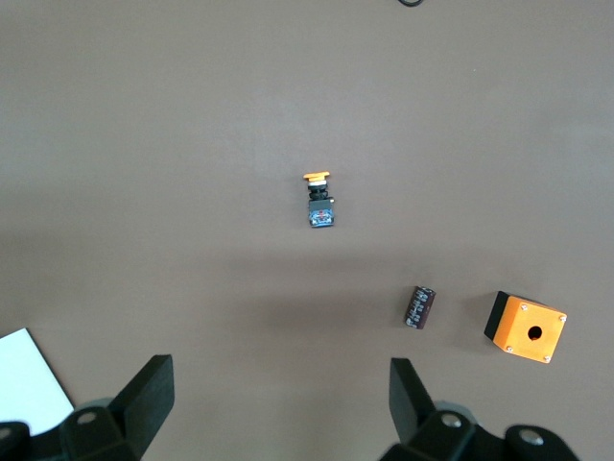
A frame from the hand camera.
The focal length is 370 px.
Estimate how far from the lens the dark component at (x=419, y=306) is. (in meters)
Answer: approximately 0.563 meters
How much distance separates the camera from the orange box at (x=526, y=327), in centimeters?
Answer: approximately 53.0 centimeters
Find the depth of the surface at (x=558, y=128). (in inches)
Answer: approximately 21.8 inches
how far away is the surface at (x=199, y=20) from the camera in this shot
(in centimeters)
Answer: approximately 53.9 centimeters
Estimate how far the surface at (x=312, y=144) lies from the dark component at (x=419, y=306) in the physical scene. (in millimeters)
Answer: approximately 295 millimeters
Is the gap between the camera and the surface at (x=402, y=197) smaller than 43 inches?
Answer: yes
